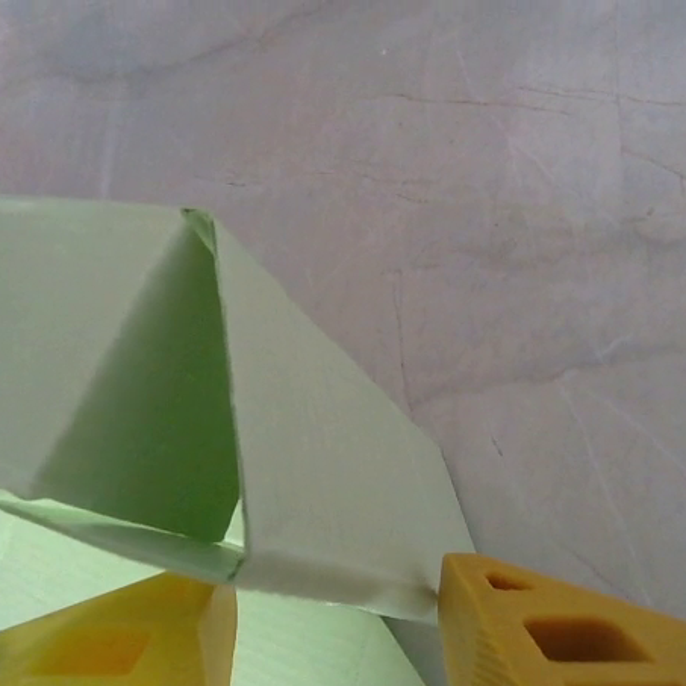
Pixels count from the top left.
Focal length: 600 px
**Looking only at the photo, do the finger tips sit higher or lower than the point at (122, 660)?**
Higher.

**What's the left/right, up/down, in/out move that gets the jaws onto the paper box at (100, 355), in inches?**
Left: 1.1 inches, then up: 1.7 inches, then back: 0.3 inches.

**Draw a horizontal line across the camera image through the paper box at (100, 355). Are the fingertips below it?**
Yes.

